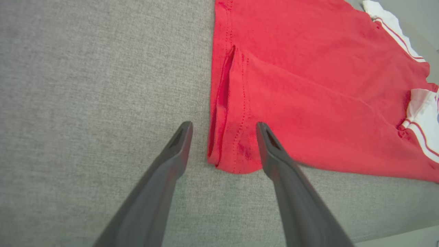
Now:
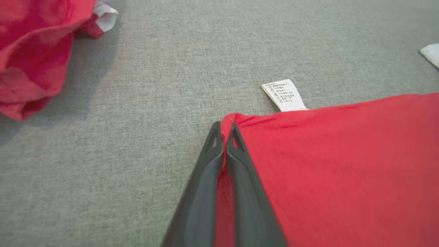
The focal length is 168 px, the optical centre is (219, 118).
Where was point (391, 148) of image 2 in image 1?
[316, 9]
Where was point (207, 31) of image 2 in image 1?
out of view
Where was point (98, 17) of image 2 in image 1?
out of view
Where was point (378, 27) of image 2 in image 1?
out of view
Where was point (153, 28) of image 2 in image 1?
out of view
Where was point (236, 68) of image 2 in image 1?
out of view
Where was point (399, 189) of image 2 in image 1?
[312, 22]
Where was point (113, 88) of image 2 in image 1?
out of view
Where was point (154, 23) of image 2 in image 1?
out of view
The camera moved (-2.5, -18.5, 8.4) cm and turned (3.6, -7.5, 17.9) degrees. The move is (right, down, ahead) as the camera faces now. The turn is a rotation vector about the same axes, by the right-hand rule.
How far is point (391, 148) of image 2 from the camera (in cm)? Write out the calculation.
Match in image 1: (316, 9)
Lens distortion: too large to triangulate
Estimated depth ≈ 11.9 cm
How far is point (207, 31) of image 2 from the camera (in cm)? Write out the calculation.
Match in image 1: out of view, so can't triangulate
Estimated depth ≈ 15.3 cm
